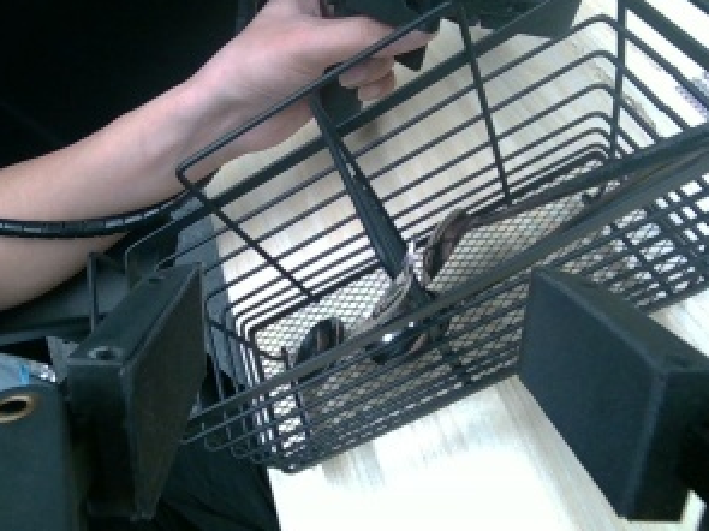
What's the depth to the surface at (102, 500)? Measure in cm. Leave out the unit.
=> 6.9
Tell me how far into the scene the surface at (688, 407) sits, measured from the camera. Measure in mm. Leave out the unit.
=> 70
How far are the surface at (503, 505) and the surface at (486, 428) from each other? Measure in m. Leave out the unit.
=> 0.033
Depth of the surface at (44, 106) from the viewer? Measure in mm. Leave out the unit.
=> 1084
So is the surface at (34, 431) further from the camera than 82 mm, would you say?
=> no
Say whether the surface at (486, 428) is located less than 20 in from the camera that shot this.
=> yes
